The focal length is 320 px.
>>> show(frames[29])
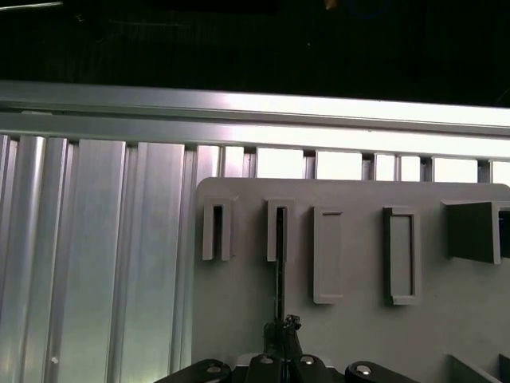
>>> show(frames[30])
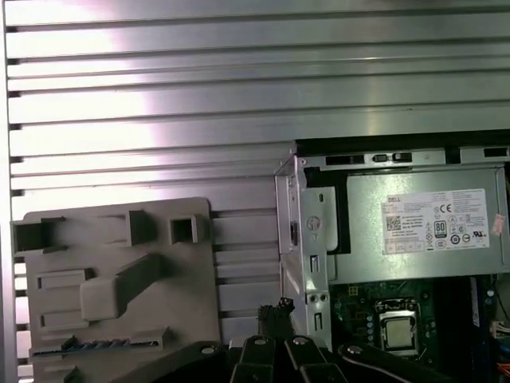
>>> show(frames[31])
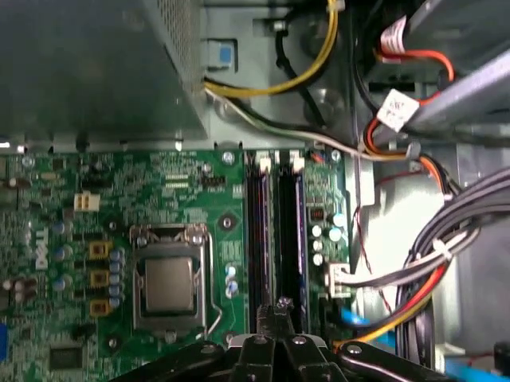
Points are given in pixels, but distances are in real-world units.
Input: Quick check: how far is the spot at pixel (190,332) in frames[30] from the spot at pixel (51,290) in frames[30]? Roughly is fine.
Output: ~169 mm
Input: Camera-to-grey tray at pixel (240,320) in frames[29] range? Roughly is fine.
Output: ~199 mm
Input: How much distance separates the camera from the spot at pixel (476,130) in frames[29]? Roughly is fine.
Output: ~215 mm
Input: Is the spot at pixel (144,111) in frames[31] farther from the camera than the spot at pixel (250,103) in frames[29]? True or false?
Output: false
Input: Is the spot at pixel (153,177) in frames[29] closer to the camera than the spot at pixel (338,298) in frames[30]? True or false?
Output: true
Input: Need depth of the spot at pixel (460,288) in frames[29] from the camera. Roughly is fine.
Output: ~201 mm
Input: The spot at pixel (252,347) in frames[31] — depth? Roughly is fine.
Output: ~96 mm
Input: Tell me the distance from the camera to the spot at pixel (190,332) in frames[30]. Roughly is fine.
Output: ~367 mm
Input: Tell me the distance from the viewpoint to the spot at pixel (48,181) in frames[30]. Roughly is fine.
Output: ~376 mm
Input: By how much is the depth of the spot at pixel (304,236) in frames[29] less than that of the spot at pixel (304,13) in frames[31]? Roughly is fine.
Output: 31 mm
